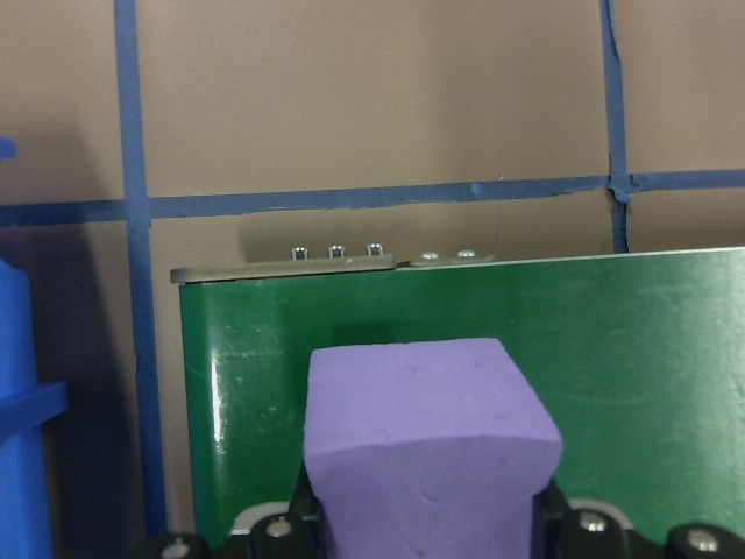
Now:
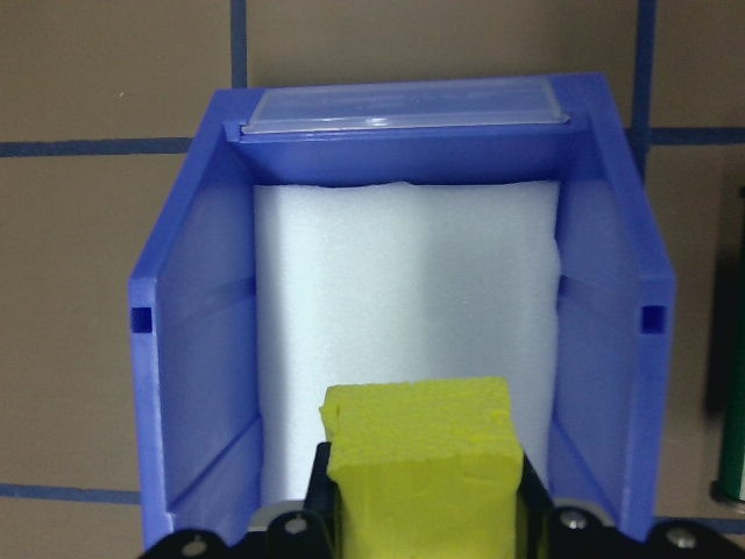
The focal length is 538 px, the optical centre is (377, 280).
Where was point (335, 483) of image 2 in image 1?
on the gripper
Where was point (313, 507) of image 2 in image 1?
on the gripper
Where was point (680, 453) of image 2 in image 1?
out of view
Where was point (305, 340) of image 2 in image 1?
out of view
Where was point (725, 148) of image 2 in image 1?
[239, 218]
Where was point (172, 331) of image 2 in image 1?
out of view
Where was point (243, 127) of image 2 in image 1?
out of view
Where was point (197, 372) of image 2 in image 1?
out of view
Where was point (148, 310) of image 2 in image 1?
out of view
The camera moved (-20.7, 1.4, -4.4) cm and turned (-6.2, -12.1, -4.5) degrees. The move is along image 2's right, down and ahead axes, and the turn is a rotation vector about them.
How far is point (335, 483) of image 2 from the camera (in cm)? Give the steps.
Match in image 1: it moves with the camera, so can't triangulate
Estimated depth ~ 13.0 cm
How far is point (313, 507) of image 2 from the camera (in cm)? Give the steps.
Match in image 1: it moves with the camera, so can't triangulate
Estimated depth ~ 11.9 cm
